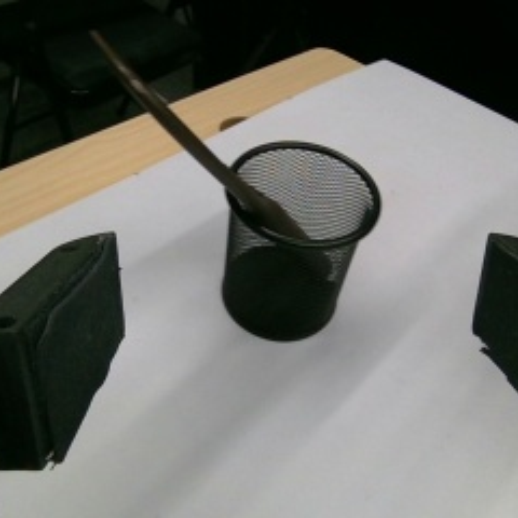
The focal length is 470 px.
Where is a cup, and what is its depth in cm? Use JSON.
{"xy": [283, 277], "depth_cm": 26.6}
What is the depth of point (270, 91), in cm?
56.6
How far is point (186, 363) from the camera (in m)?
0.295
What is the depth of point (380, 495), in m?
0.257
